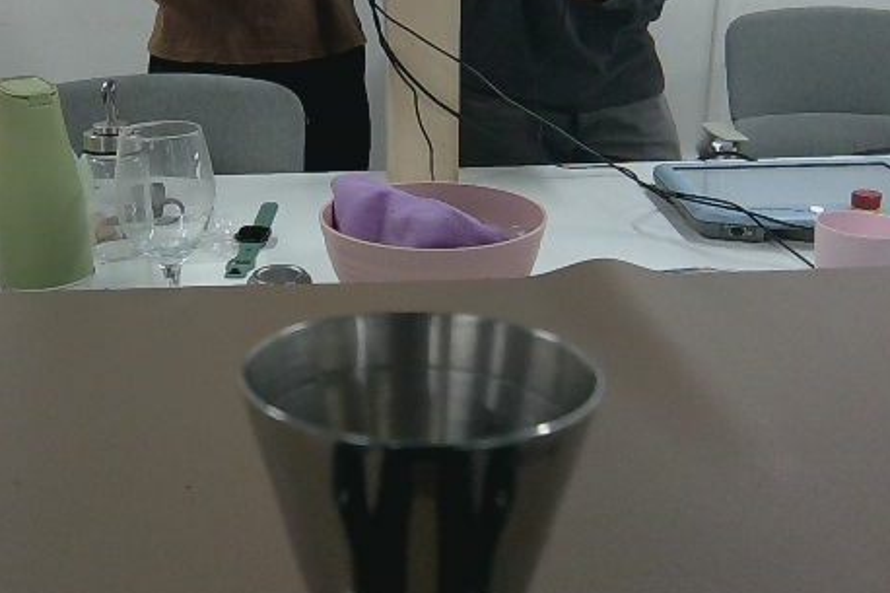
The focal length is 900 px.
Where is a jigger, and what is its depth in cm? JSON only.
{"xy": [426, 580], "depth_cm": 17.9}
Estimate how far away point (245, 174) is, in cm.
133.5
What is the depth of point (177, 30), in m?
1.579
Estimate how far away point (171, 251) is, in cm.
68.2
